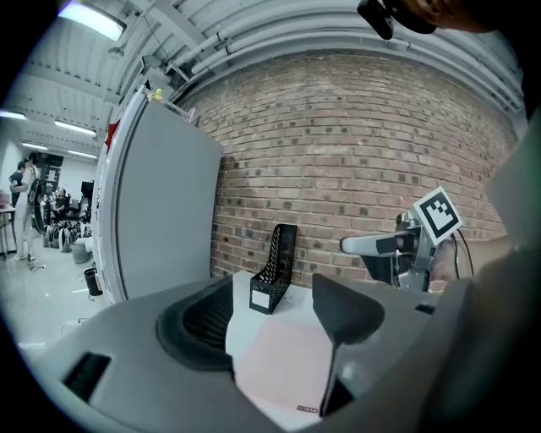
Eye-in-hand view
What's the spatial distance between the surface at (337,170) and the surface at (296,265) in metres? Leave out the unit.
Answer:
0.507
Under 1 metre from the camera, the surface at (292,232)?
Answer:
Yes.
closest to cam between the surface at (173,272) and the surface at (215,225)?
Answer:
surface at (173,272)
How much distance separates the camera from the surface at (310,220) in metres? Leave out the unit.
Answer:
0.590
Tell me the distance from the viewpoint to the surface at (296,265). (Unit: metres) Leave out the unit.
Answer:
0.605
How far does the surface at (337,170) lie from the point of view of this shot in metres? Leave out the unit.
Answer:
0.548
